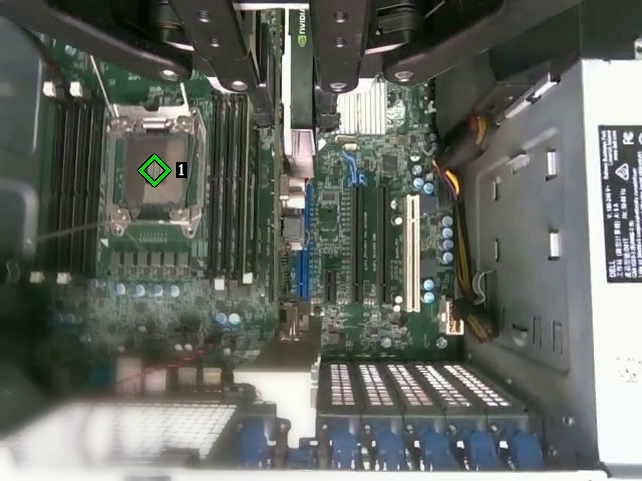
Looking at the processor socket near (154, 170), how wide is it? 3.0 inches
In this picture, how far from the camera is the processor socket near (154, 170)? 12.0 inches
